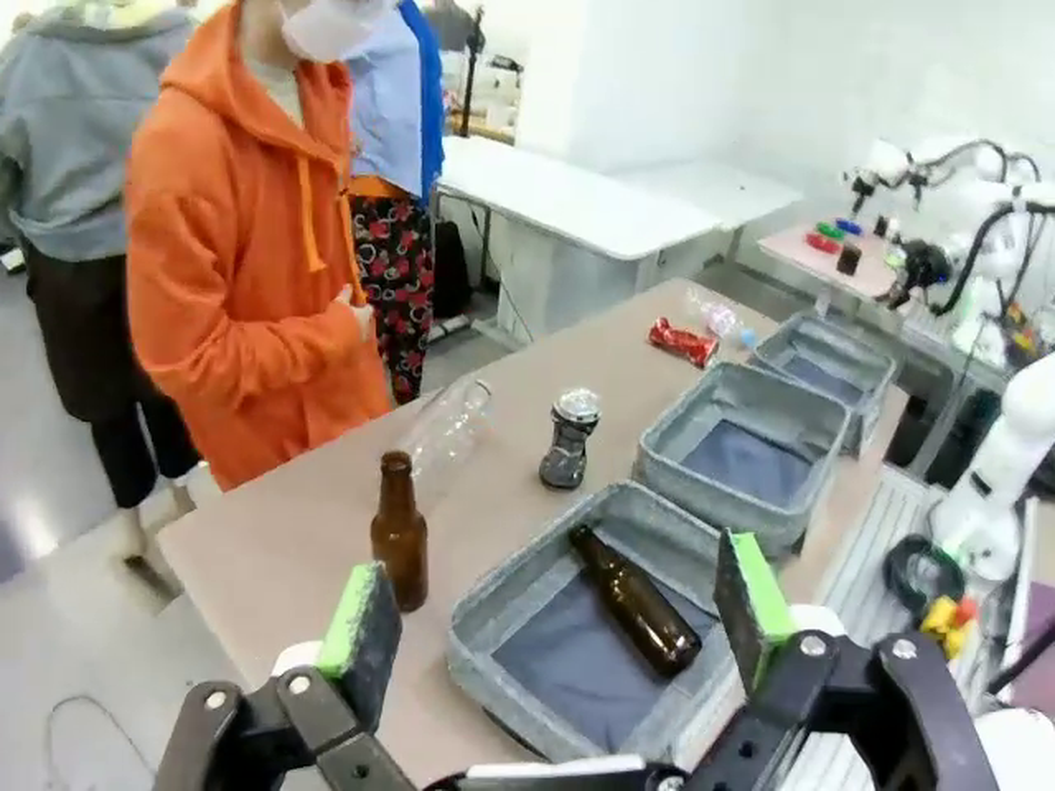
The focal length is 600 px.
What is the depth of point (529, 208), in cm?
162.7
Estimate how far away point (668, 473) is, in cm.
68.6
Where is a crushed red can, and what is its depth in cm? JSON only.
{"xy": [686, 345], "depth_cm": 103.7}
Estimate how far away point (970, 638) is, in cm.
72.8
